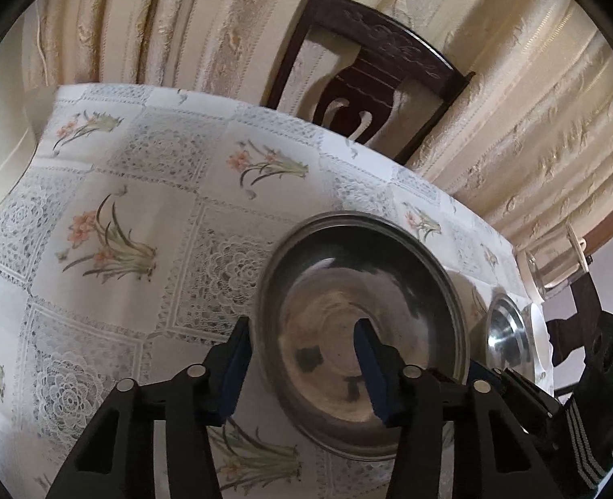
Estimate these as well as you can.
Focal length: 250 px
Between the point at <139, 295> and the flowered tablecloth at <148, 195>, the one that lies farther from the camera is the flowered tablecloth at <148, 195>.
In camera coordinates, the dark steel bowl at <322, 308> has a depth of 15.9 cm.
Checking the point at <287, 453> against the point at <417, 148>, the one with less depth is the point at <287, 453>.
